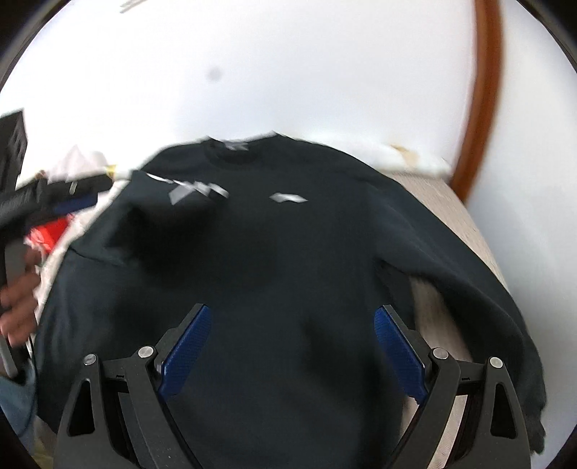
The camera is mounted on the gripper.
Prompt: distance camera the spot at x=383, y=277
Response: The spot at x=383, y=277 appears at a camera distance of 0.216 m.

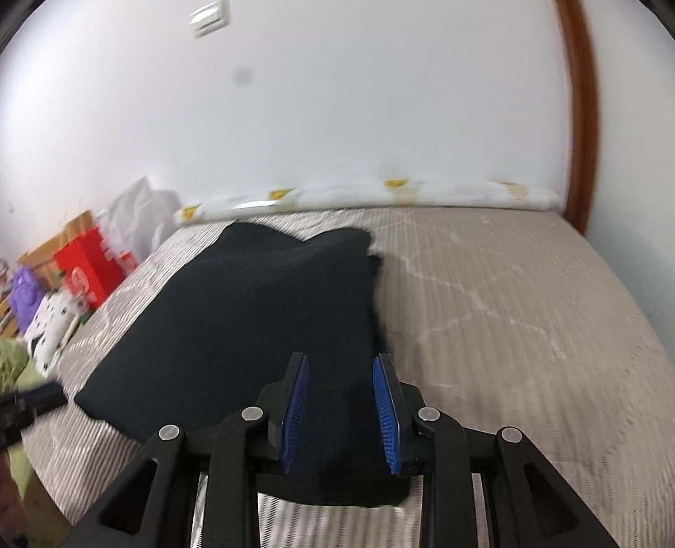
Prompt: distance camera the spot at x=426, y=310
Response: The spot at x=426, y=310 appears at a camera distance of 0.279 m.

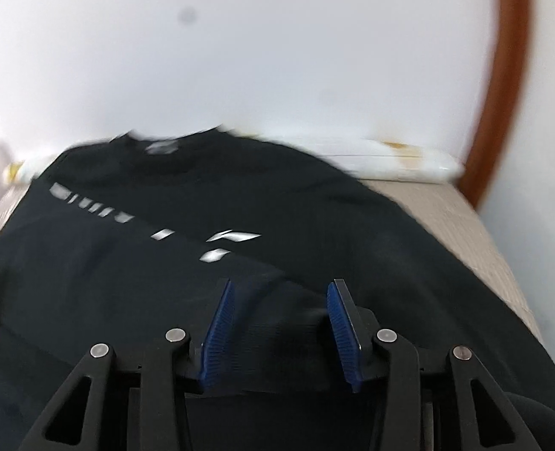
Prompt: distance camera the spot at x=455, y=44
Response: The spot at x=455, y=44 appears at a camera distance of 0.253 m.

